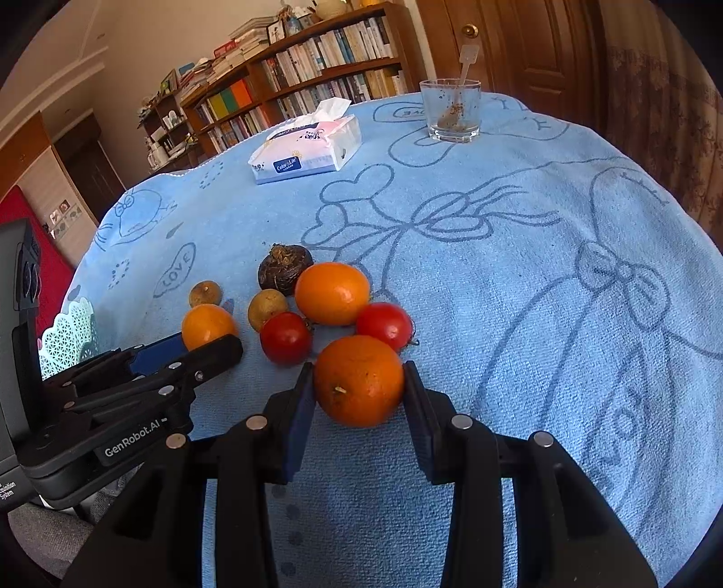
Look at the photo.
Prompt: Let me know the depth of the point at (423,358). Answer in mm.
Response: approx. 132 mm

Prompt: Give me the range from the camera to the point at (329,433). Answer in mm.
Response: approx. 120 mm

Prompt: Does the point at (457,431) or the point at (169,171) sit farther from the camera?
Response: the point at (169,171)

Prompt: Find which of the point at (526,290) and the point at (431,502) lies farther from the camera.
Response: the point at (526,290)

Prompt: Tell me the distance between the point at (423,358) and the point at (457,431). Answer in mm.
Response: approx. 63 mm

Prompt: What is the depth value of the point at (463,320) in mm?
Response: approx. 138 mm

